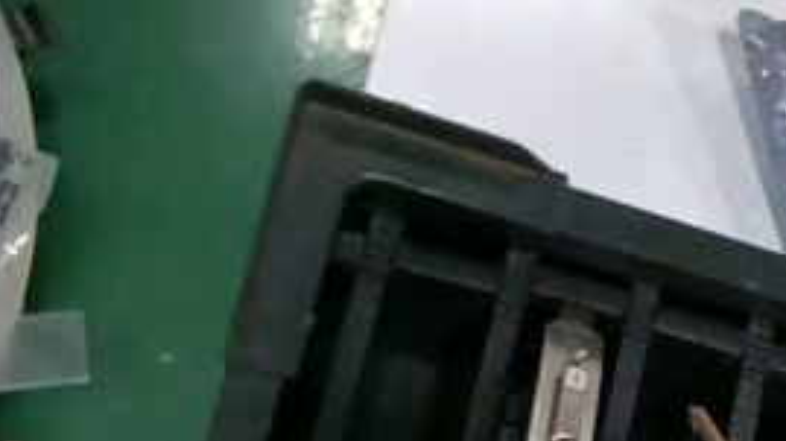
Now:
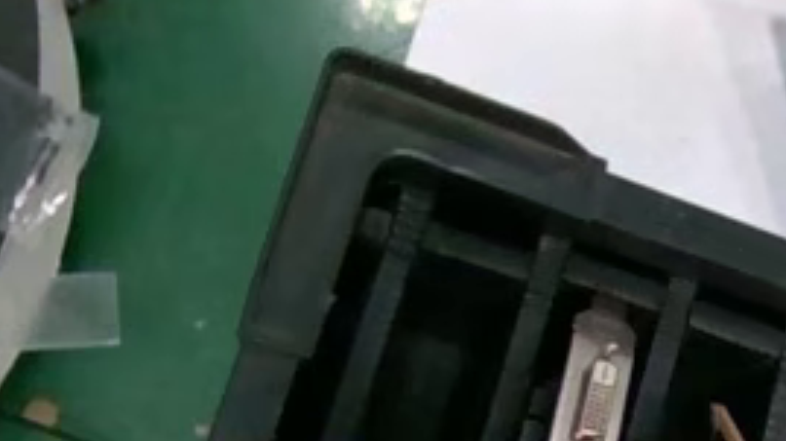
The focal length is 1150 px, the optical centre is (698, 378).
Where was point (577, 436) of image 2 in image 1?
[553, 439]
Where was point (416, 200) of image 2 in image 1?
[387, 221]
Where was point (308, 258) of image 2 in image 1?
[288, 281]
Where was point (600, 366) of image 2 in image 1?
[571, 372]
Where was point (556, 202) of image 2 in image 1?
[522, 218]
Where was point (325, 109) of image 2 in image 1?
[297, 139]
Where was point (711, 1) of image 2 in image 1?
[658, 17]
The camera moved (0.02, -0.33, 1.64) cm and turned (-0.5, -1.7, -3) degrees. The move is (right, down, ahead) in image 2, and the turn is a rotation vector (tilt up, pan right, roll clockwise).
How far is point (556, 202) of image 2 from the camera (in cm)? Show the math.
In image 1: (522, 218)
Lens distortion: small
Without the rotation = (522, 218) rotated by (0.5, 1.7, 3) degrees = (565, 200)
Parallax in x = 565 - 556 = 9 px, too small to triangulate
Depth ≈ 29.9 cm
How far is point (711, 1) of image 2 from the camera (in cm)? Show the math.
In image 1: (658, 17)
Lens distortion: small
Without the rotation = (658, 17) rotated by (0.5, 1.7, 3) degrees = (711, 5)
Parallax in y = 5 - 1 = 4 px, too small to triangulate
Depth ≈ 50.8 cm
